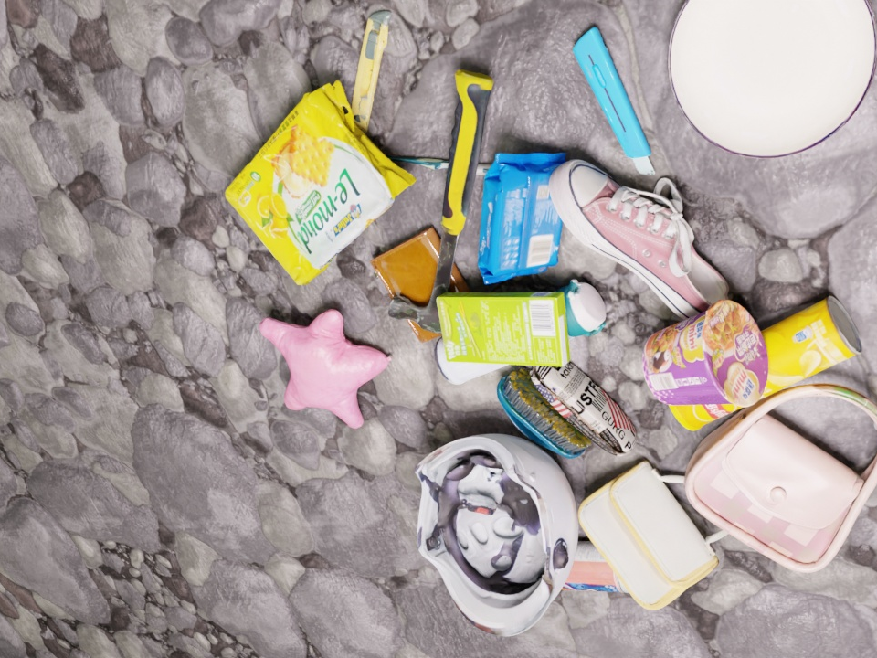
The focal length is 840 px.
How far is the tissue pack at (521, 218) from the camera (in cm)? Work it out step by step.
Edge pixels: (524, 153), (518, 276)
Actual size across the view ≈ 14.0 cm
Apparent size = √((524 − 518)² + (276 − 153)²) = 123 px
Distance from the camera = focal length × actual size / apparent size = 840 × 14.0 / 123 = 95.6 cm
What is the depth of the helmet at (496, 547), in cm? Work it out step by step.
Edge pixels: (496, 434), (497, 635)
Actual size across the view ≈ 26.9 cm
Apparent size = √((497 − 496)² + (635 − 434)²) = 201 px
Distance from the camera = focal length × actual size / apparent size = 840 × 26.9 / 201 = 112.4 cm
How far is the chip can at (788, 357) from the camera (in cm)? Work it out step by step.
Edge pixels: (671, 412), (853, 322)
Actual size across the view ≈ 22.8 cm
Apparent size = √((853 − 671)² + (412 − 322)²) = 203 px
Distance from the camera = focal length × actual size / apparent size = 840 × 22.8 / 203 = 94.3 cm
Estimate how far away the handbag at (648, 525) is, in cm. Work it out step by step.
Edge pixels: (616, 477), (686, 590)
Actual size across the view ≈ 16.9 cm
Apparent size = √((686 − 616)² + (590 − 477)²) = 133 px
Distance from the camera = focal length × actual size / apparent size = 840 × 16.9 / 133 = 106.7 cm
